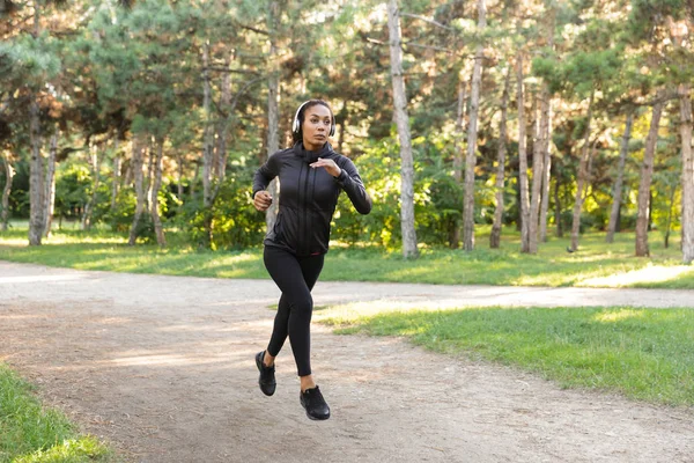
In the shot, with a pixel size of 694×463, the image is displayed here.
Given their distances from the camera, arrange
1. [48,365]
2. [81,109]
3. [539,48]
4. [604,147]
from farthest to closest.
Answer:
1. [604,147]
2. [81,109]
3. [539,48]
4. [48,365]

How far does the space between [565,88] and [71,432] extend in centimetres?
1557

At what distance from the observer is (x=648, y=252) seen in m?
25.8

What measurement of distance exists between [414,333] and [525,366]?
2.06 meters

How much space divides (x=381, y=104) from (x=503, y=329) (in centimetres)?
2556

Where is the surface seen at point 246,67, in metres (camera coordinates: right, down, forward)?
(-3.91, -6.40, 29.19)

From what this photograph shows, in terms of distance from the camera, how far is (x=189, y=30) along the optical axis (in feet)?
76.4

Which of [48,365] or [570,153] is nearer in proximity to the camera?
[48,365]

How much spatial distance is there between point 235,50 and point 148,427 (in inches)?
853

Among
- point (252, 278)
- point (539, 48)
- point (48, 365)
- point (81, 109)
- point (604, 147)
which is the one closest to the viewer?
point (48, 365)

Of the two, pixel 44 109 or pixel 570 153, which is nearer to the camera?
pixel 44 109

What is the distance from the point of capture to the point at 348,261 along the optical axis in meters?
19.2

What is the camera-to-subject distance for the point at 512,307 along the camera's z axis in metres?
11.2

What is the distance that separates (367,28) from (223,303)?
961 centimetres

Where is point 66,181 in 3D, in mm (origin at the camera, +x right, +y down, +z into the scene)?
(-17978, -3225, 47812)

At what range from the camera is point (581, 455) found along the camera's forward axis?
4520mm

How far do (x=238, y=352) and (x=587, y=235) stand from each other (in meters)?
42.6

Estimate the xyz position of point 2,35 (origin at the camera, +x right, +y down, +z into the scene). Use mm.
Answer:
(-9399, -5355, 20375)

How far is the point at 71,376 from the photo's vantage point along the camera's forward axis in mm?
6613

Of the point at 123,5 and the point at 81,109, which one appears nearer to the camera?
the point at 123,5

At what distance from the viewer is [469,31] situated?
19.6 meters

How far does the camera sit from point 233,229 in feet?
82.9

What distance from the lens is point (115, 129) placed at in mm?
27141
